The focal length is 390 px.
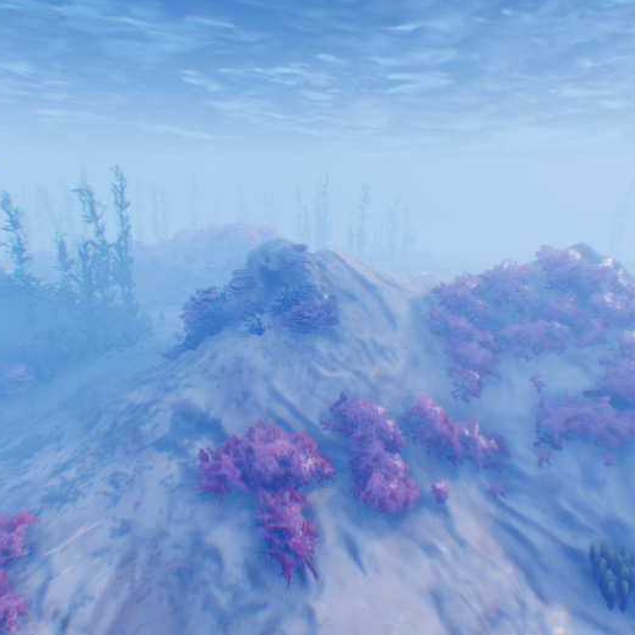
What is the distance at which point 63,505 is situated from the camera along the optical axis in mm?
8710

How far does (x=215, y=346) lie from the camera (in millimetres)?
11966

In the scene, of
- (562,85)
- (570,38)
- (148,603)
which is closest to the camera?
(148,603)

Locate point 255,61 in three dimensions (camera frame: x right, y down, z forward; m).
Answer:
(-2.99, -12.37, 18.16)

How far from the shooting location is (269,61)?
18.1 meters

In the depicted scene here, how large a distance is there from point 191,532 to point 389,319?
779 cm

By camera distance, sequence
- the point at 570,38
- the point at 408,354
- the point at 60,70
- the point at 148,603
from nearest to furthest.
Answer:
the point at 148,603 < the point at 408,354 < the point at 570,38 < the point at 60,70

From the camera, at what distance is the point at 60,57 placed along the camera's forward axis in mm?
17838

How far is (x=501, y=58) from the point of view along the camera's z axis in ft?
56.7

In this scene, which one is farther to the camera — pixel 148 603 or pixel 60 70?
pixel 60 70

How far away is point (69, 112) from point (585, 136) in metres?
47.2

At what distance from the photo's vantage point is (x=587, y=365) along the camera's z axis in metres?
11.0

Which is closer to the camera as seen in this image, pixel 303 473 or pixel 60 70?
pixel 303 473

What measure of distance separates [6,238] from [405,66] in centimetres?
6821

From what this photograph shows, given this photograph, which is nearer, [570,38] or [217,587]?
[217,587]

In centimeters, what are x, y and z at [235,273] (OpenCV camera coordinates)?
(-283, -155, 1359)

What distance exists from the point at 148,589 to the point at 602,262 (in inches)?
600

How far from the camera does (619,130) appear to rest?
34.7 m

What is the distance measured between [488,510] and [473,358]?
408cm

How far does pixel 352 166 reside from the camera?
7376 centimetres

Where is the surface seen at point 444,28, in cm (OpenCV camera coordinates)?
(490, -1116, 1433)

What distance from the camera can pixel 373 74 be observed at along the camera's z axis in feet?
64.8

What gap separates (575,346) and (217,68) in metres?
20.0
